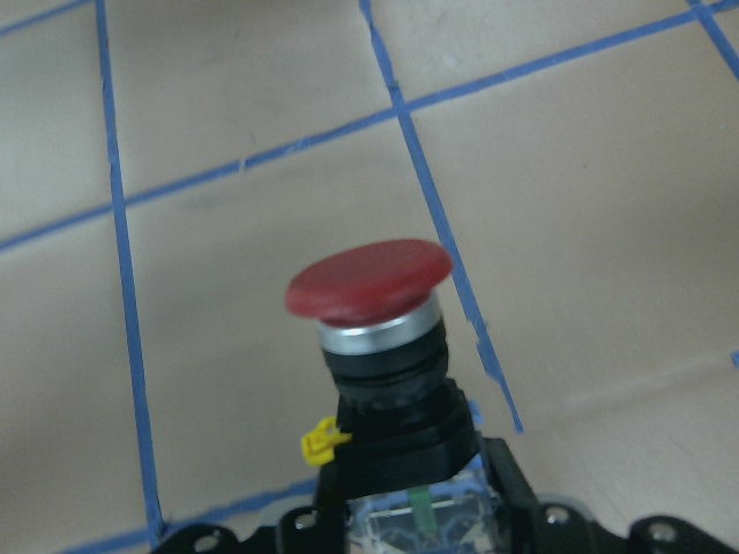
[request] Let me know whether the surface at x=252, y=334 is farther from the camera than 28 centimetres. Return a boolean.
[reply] True
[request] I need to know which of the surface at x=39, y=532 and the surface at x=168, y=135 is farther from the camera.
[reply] surface at x=168, y=135
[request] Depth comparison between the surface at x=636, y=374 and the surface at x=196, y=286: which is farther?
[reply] surface at x=196, y=286
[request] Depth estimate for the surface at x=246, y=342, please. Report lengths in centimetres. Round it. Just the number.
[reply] 38
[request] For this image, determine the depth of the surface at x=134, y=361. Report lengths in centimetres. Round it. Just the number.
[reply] 39
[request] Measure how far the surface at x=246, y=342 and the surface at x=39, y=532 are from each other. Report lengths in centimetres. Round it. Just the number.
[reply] 19
